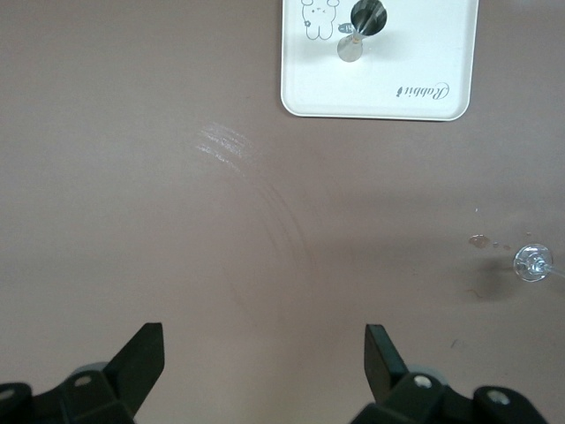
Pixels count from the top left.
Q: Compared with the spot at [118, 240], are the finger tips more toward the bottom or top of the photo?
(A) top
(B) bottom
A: B
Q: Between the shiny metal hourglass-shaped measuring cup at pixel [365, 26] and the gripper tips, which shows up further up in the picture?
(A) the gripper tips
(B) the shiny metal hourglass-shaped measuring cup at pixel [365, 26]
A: B
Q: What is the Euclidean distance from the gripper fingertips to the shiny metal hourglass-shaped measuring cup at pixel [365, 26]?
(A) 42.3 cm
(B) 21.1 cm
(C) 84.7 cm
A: A
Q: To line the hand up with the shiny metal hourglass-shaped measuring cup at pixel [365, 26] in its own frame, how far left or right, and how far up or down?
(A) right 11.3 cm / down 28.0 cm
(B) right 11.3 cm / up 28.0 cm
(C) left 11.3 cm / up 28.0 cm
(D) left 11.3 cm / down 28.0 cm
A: B
